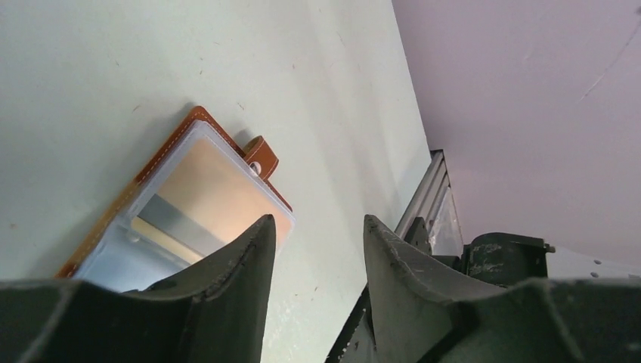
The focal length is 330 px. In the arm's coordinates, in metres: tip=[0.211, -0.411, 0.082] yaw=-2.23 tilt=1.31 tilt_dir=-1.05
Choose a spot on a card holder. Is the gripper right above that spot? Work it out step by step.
Card holder: at (201, 192)
Going straight down, the gripper lands at: (230, 228)
Offset right in the image: about -0.021 m
Offset up in the image: about 0.018 m
Image right, in the arm's axes = (cos(yaw), sin(yaw)) = (cos(-2.23), sin(-2.23)) = (-0.612, -0.790)
Image up, in the arm's axes = (-sin(yaw), cos(yaw)) = (0.790, -0.612)
Move = offset right * image right + offset up * image up = -0.021 * (-0.612, -0.790) + 0.018 * (0.790, -0.612) = (0.027, 0.006) m
New position = tip + move = (0.211, -0.411) + (0.027, 0.006) = (0.238, -0.405) m
Length of the move = sqrt(0.027^2 + 0.006^2) = 0.028 m
Lined up (within 0.02 m)? 0.028 >= 0.02, so no
